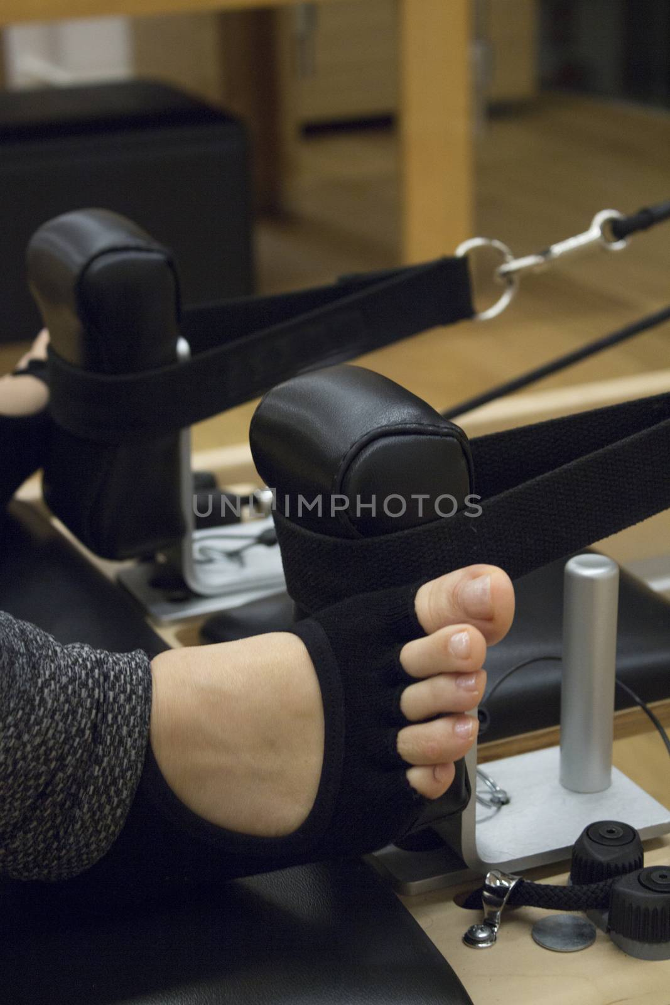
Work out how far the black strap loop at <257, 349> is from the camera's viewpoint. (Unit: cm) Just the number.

106.1

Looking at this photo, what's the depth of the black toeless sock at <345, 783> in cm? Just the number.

80.4

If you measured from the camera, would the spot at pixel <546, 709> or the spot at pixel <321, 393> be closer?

spot at pixel <321, 393>

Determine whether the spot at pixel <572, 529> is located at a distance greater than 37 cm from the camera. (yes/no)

Yes.

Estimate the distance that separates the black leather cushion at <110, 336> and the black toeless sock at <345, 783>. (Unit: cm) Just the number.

30.8

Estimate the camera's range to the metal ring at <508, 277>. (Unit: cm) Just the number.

113.7

